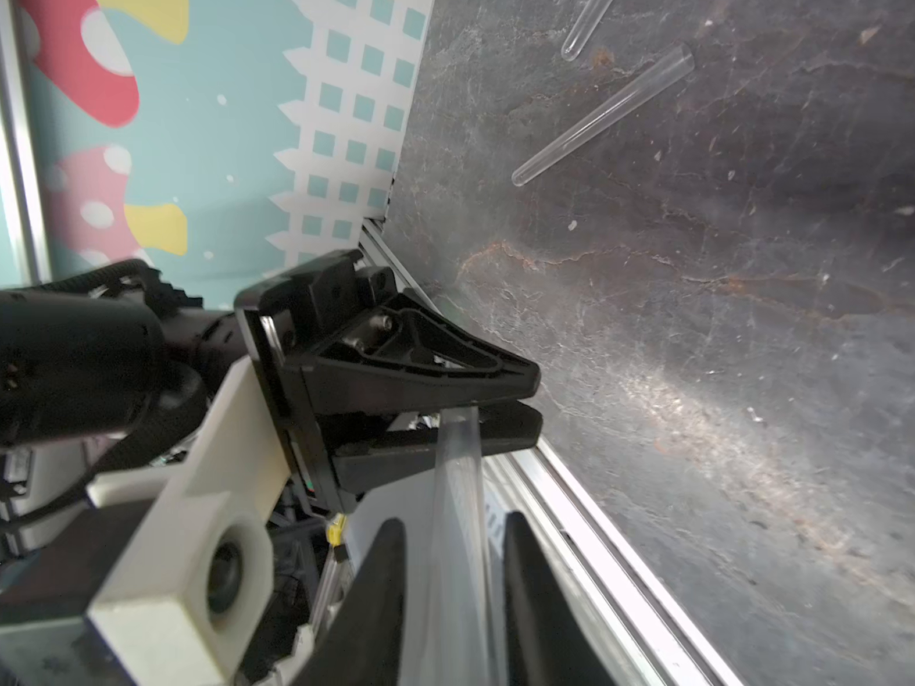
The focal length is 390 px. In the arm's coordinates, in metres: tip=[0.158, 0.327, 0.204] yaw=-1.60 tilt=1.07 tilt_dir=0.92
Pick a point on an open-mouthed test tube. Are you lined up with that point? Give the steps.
Open-mouthed test tube: at (674, 67)
Spot straight below the gripper: (764, 448)
Offset right in the picture ≈ -0.034 m
Offset up in the picture ≈ 0.211 m
Picture right, in the arm's axes = (cos(yaw), sin(yaw)) = (cos(-1.60), sin(-1.60)) = (-0.029, -1.000)
Picture up, in the arm's axes = (-sin(yaw), cos(yaw)) = (1.000, -0.029)
Move = offset right * picture right + offset up * picture up = -0.034 * (-0.029, -1.000) + 0.211 * (1.000, -0.029) = (0.212, 0.028) m
Target = tip + move = (0.158, 0.327) + (0.212, 0.028) = (0.370, 0.355) m
Distance to move = sqrt(0.212^2 + 0.028^2) = 0.214 m
Lined up (within 0.02 m)? 0.214 >= 0.02, so no
